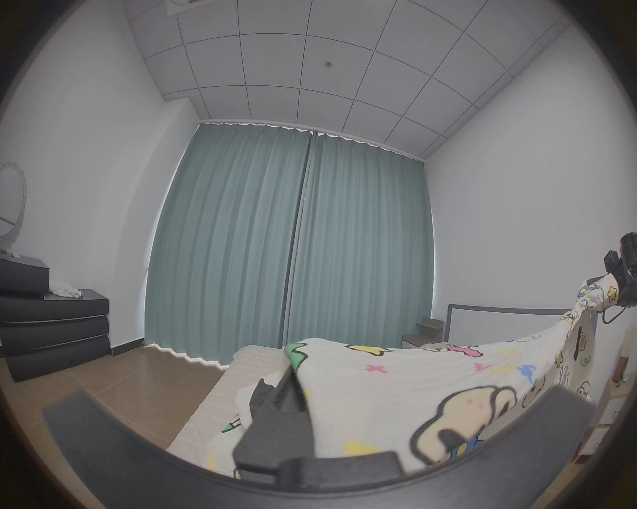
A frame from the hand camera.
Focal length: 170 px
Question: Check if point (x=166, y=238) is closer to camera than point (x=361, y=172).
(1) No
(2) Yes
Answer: 2

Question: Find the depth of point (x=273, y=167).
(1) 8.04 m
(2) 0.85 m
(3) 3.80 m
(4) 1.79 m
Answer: 4

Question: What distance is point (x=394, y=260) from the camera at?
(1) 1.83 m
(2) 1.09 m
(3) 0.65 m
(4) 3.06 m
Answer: 1

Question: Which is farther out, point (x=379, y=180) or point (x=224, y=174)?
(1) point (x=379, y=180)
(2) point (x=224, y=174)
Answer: 1

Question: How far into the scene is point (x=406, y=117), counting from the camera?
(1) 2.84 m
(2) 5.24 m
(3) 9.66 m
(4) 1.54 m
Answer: 4

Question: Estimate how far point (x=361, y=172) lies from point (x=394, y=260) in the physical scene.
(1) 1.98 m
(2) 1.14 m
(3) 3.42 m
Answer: 2

